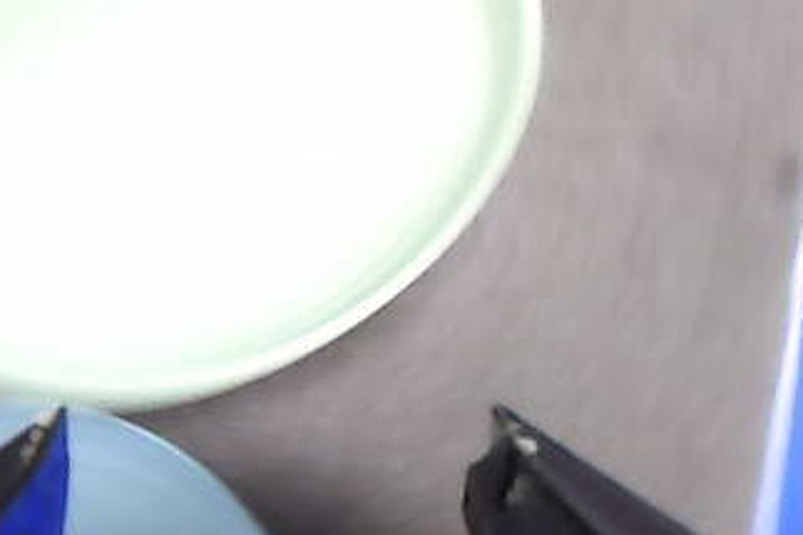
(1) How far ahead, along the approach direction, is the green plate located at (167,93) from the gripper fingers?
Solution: ~22.0 cm
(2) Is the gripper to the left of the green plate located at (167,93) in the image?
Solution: No
